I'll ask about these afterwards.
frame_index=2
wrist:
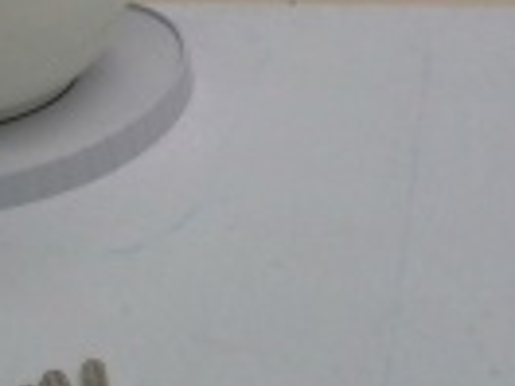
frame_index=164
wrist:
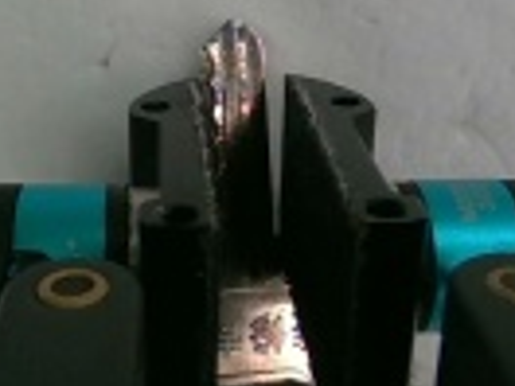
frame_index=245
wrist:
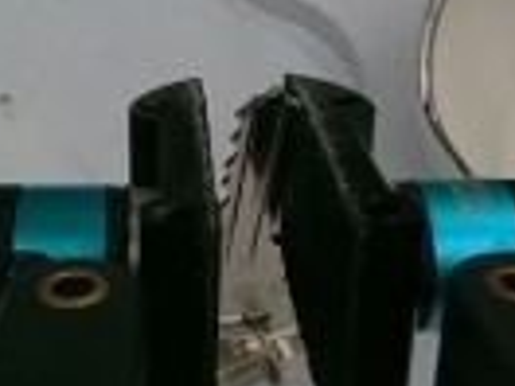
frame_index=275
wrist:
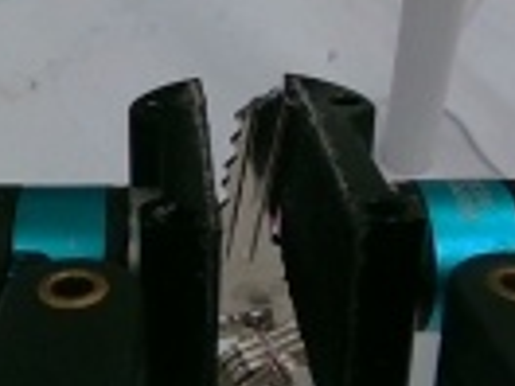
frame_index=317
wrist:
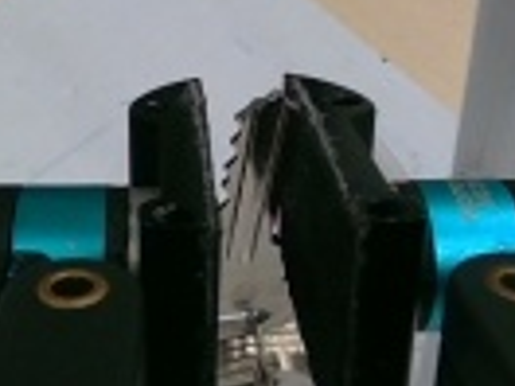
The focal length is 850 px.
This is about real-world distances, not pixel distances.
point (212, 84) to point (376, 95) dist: 8.4 cm
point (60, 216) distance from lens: 8.4 cm
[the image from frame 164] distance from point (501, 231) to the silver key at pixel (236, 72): 3.7 cm
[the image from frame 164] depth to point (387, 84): 11.4 cm
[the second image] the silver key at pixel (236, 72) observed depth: 10.4 cm
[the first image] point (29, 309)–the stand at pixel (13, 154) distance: 7.4 cm
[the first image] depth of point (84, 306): 26.7 cm
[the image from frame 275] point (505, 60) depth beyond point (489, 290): 32.3 cm
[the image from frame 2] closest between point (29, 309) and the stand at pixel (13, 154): point (29, 309)
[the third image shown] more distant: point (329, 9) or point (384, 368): point (329, 9)
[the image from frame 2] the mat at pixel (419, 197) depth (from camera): 30.1 cm
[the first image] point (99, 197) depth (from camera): 31.4 cm
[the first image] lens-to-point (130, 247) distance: 28.9 cm
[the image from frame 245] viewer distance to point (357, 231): 8.3 cm
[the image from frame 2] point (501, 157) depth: 31.6 cm
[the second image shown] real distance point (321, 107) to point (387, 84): 2.8 cm
